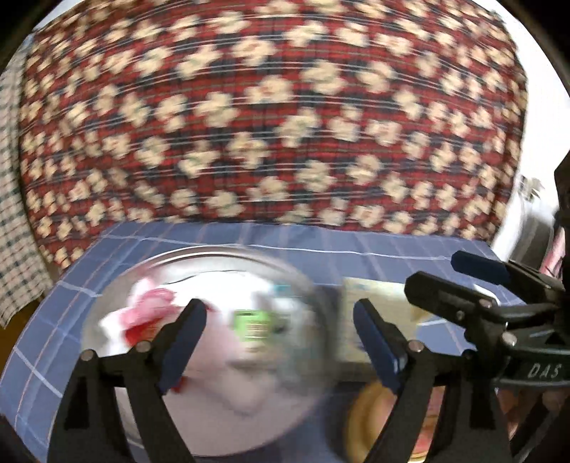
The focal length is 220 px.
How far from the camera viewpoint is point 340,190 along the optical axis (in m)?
0.454

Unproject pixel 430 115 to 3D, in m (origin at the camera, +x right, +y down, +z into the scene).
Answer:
(0.349, -0.295, 0.344)

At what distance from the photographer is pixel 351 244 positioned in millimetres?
454

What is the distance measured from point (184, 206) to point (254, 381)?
40.4cm

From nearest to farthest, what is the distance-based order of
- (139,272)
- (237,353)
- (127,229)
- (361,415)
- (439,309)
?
(439,309) → (361,415) → (237,353) → (139,272) → (127,229)

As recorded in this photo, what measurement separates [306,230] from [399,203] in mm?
250

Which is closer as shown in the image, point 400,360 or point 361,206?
point 400,360

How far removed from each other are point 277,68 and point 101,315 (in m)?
0.463

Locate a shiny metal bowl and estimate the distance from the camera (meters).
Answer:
(310, 288), 0.242 meters

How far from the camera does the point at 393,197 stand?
1.546 feet

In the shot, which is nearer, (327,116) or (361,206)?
(327,116)

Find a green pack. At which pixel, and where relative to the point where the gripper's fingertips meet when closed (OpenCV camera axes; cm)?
[255,324], offset (-2.6, 5.5, 9.8)

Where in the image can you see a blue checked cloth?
(64,321)

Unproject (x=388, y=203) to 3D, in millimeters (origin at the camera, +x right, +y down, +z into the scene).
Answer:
(270, -98, 480)

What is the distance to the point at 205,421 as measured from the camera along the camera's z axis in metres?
0.146

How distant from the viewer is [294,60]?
0.956ft

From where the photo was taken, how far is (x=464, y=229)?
50.9cm

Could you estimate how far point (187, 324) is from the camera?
93 mm

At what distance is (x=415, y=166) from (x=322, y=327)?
44.7 centimetres

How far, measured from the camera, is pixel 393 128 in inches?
14.50
